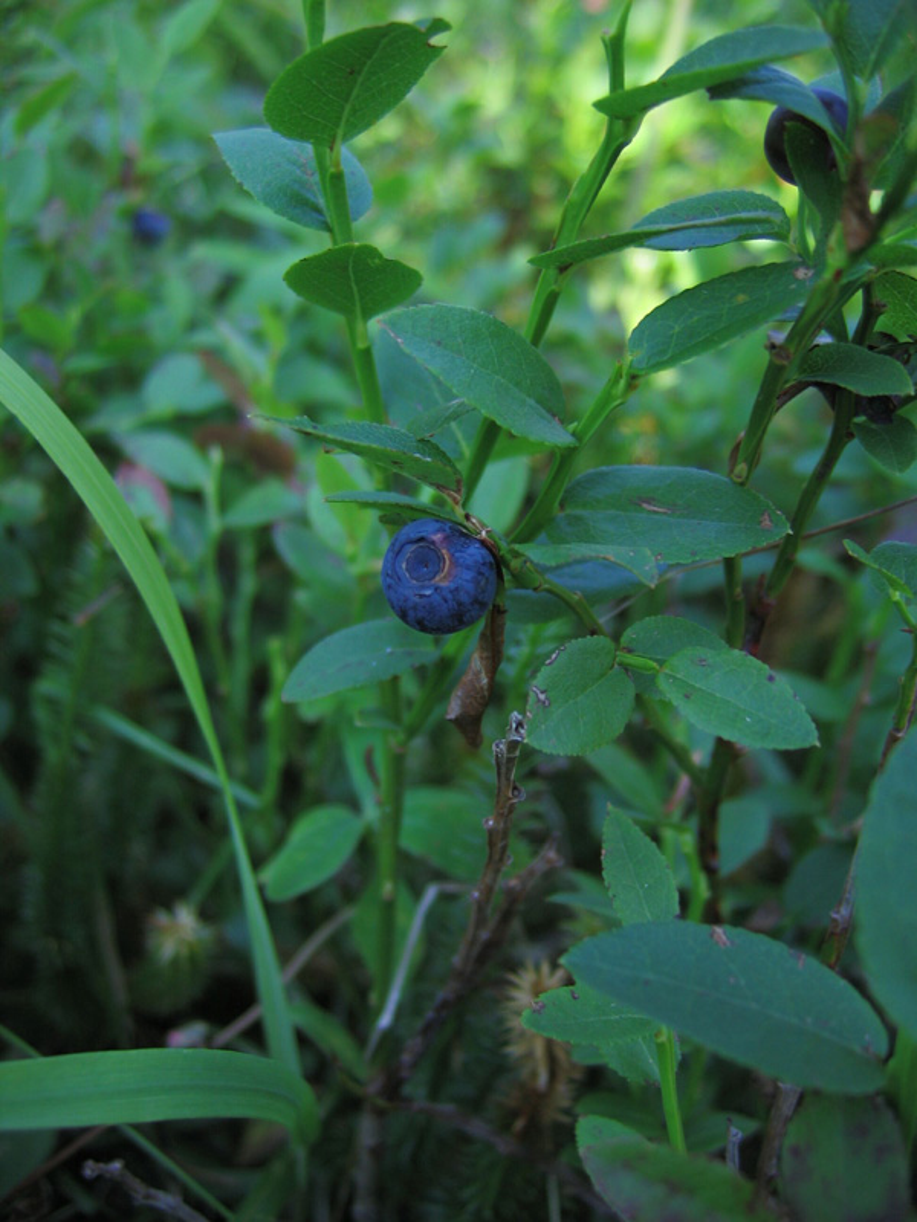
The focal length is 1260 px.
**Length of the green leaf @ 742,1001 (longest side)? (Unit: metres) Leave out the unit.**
0.020

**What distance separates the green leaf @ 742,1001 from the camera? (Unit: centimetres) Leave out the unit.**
7.7

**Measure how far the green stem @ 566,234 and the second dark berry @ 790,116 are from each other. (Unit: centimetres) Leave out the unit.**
1.7

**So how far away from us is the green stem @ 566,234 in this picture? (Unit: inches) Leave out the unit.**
3.5

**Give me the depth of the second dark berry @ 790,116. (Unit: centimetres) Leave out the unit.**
8.5

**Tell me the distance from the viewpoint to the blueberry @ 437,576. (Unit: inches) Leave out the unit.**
3.3

